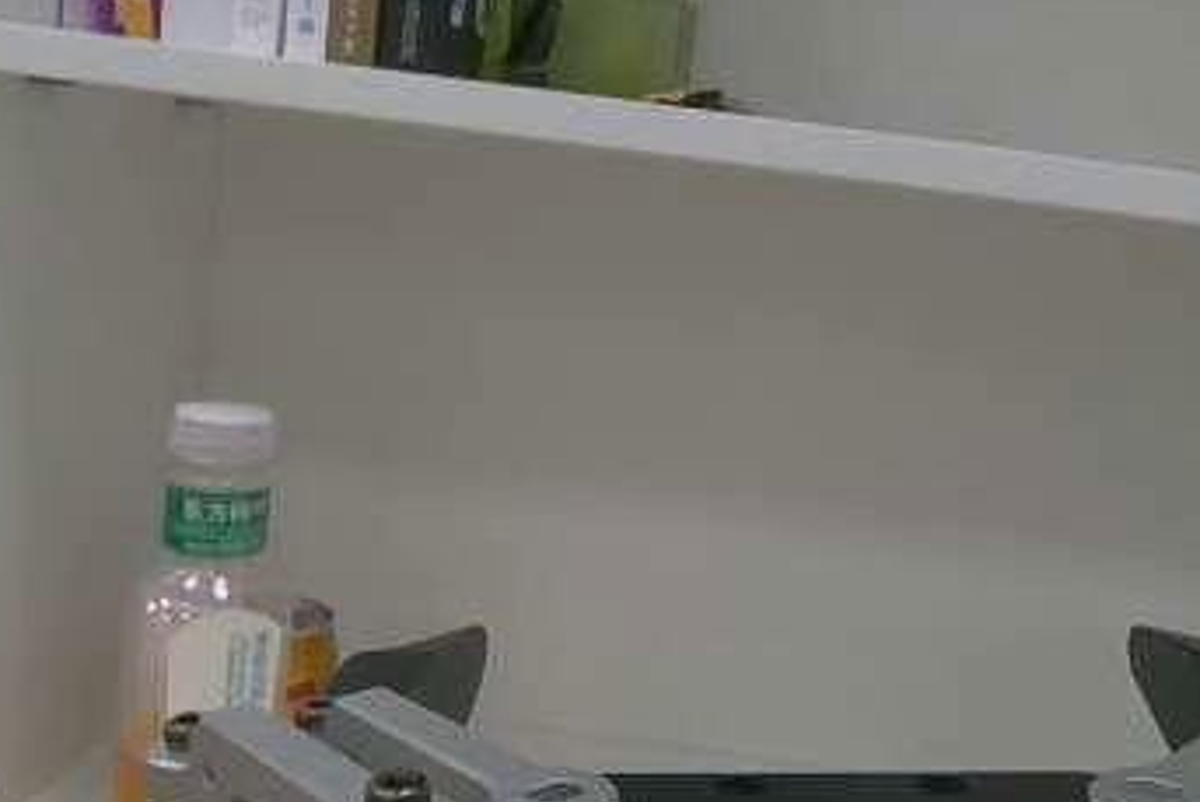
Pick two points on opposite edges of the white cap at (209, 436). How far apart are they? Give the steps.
True span ≈ 4.0 cm
Edge pixels: (169, 436), (274, 436)
Span in the image = 274 - 169 = 105 px
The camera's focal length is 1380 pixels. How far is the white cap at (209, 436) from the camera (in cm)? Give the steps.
Depth = focal length * true span / span in the image = 1380 * 4.0 / 105 = 52.6 cm
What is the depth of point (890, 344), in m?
0.761
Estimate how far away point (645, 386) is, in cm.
76.7
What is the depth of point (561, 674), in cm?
78.4
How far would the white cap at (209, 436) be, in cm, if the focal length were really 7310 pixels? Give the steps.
Depth = focal length * true span / span in the image = 7310 * 4.0 / 105 = 278.5 cm
